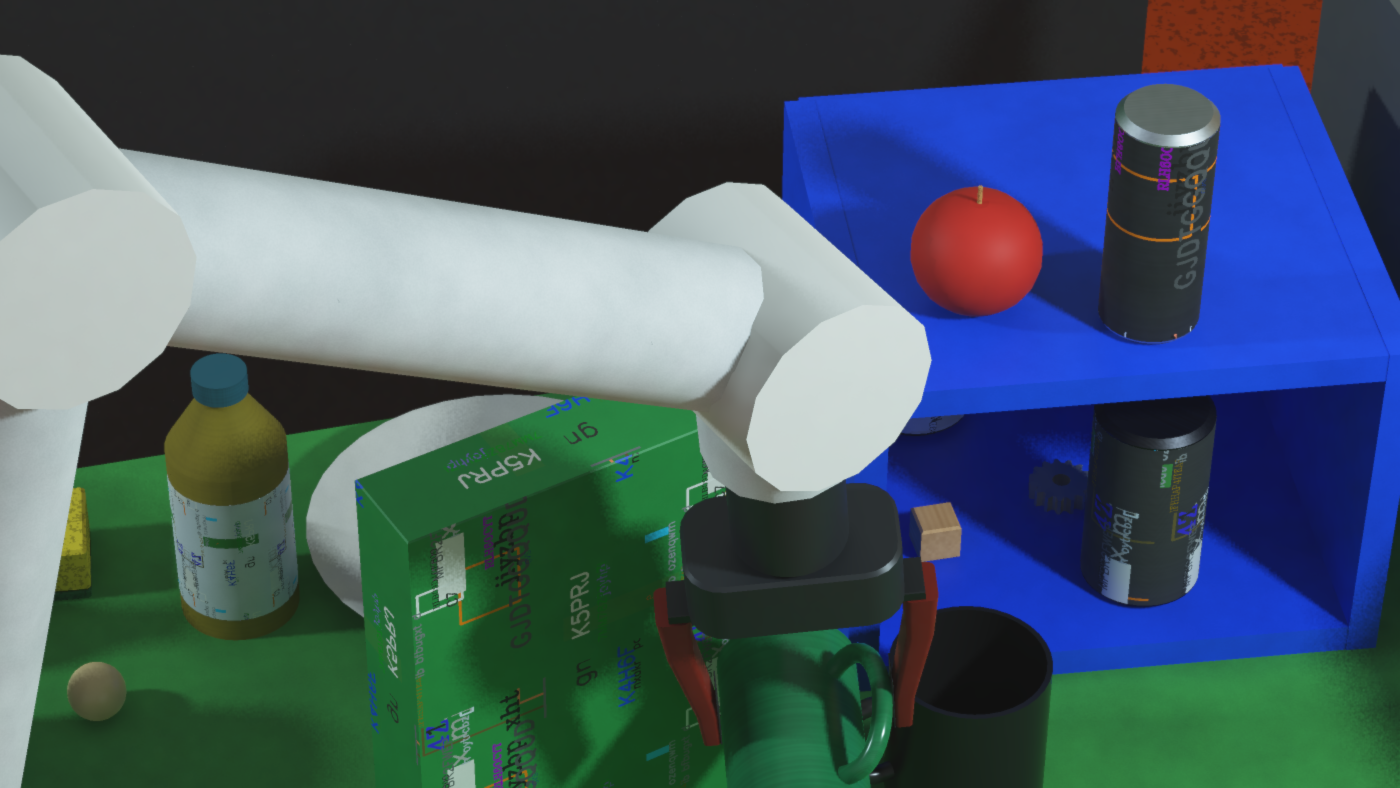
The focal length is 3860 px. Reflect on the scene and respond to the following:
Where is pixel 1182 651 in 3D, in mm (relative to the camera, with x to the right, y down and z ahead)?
(265, 142, 2124)

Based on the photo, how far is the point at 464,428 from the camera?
2259 mm

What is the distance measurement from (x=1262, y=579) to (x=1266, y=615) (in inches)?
1.17

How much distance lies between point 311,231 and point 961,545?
76.3cm

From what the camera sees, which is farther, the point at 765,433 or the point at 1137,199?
the point at 1137,199

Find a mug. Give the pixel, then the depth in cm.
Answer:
(801, 711), 189.1 cm

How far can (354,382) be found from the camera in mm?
2690

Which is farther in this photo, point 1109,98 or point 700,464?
point 1109,98

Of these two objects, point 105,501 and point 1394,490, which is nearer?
point 1394,490

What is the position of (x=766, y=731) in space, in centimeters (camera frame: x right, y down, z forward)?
(3.2, 16.5, 188.7)

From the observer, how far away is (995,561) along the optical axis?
2.17 m

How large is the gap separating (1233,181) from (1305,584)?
23.0 centimetres

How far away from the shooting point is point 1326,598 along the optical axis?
214.6 centimetres

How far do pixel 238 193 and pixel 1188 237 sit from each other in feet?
2.12

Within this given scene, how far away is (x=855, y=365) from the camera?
1.65 meters

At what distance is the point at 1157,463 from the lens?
2.07 meters

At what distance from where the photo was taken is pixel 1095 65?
2.68m

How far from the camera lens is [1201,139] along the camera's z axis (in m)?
1.93
